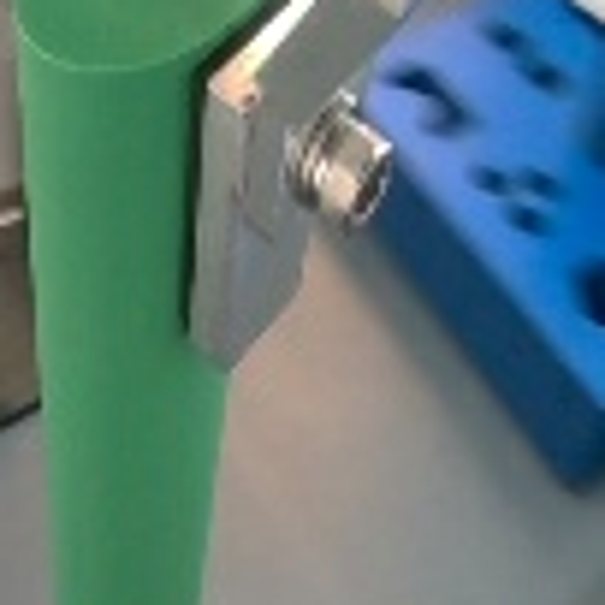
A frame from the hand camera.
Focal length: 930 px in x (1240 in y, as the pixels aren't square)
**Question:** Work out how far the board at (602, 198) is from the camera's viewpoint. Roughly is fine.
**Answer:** That's 22 in.

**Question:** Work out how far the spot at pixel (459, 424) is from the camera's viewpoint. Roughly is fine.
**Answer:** That's 20 in.

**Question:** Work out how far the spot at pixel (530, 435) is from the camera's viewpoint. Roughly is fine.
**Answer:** That's 20 in.

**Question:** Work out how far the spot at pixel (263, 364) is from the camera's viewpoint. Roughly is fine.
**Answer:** That's 20 in.

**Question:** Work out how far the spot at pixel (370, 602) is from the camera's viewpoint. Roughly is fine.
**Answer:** That's 18 in.

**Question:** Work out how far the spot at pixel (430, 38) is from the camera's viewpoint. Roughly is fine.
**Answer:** That's 24 in.

